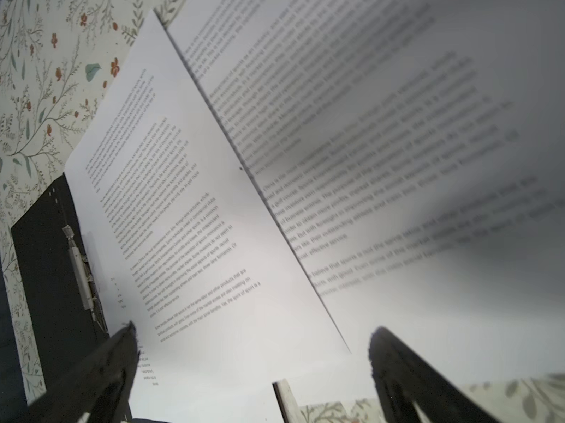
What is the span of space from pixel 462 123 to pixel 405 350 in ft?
0.332

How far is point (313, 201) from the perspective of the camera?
0.156m

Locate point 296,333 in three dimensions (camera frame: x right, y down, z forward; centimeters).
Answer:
(0.9, 8.0, 17.0)

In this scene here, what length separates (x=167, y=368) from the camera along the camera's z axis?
231 mm

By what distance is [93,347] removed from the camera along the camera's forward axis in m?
0.290

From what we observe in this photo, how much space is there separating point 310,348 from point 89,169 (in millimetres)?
292

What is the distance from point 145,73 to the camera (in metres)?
0.204

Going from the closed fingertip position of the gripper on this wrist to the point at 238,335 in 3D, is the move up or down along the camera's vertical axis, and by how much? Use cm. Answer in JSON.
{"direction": "down", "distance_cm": 4.4}

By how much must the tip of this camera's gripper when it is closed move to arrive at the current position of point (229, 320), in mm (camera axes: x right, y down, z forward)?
(-32, 35, 97)

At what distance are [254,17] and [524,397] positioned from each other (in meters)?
0.245

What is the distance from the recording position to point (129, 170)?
226 millimetres

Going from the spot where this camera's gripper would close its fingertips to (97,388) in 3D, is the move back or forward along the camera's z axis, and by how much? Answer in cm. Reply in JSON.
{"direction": "back", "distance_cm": 3.1}

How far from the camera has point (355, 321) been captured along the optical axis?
6.05 inches

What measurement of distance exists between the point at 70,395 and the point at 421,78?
0.178 metres

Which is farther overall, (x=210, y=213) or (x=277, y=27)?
(x=210, y=213)

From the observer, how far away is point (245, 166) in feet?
0.570

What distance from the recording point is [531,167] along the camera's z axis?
116mm

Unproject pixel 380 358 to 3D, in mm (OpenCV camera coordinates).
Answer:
(37, 53, 98)

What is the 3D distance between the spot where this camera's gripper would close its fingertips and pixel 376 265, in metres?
0.085

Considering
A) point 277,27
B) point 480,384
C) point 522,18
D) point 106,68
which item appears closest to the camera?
point 522,18

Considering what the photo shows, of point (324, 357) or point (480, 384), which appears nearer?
point (480, 384)

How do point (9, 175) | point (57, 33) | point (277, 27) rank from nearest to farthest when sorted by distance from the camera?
1. point (277, 27)
2. point (57, 33)
3. point (9, 175)

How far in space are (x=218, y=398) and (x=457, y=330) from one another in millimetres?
188

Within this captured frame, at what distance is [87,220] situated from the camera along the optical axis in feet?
0.869

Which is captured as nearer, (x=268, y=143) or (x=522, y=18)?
(x=522, y=18)

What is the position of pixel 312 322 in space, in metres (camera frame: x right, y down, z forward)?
(0.019, 0.070, 0.165)

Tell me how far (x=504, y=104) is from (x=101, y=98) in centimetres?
33.0
